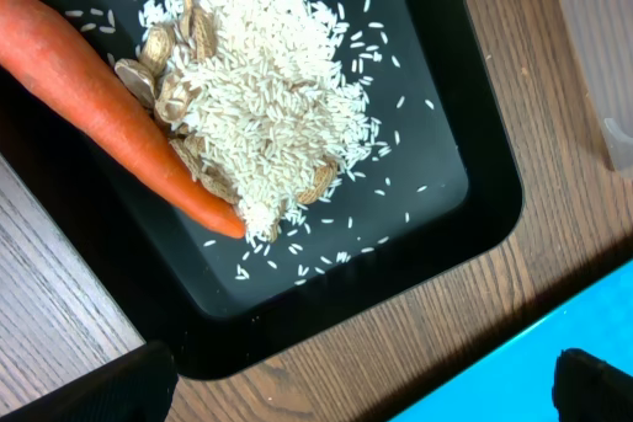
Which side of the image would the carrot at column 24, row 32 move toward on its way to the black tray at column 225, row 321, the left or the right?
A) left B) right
B)
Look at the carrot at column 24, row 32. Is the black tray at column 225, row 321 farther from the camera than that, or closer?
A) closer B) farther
B)
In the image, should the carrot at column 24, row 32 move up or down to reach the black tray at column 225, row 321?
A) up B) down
B)
